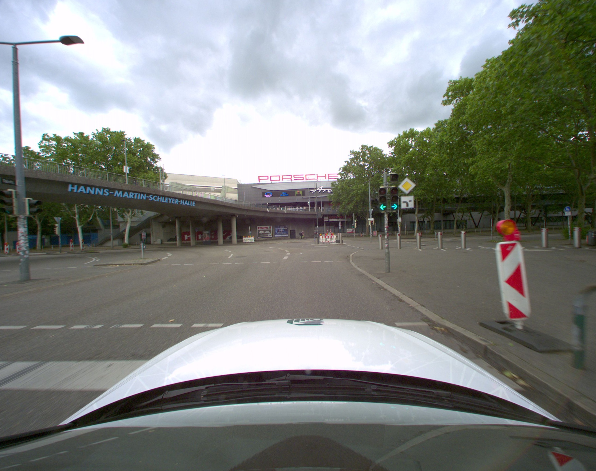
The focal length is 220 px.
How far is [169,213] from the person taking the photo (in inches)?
1353

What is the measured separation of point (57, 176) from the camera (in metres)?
16.9

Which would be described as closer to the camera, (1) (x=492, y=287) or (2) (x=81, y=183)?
(1) (x=492, y=287)

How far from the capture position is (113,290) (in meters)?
6.54

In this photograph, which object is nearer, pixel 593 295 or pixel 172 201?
pixel 593 295

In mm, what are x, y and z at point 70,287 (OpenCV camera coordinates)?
(-7244, 1653, 6971)

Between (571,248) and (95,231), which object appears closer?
(571,248)

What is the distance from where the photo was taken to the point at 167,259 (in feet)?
48.8

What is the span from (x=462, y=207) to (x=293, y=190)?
40990 millimetres

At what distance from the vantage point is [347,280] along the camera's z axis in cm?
719

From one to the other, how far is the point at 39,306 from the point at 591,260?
17538 millimetres

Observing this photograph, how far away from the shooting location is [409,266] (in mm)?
9051

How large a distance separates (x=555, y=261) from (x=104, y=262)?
78.0 feet

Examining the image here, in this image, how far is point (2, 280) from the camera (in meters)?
8.61

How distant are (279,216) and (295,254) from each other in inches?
1238

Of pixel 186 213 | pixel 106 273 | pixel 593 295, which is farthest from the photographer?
pixel 186 213

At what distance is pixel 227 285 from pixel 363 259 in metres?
7.89

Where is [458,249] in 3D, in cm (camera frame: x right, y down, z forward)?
(1107, 108, 1576)

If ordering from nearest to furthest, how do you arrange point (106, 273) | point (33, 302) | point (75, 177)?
point (33, 302) < point (106, 273) < point (75, 177)

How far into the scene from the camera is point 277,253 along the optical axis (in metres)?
17.4

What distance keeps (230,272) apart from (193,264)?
13.9 feet

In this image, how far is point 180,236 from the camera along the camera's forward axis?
40.0 metres

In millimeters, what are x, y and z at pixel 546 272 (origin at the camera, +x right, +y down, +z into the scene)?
(7476, 1154, 6812)
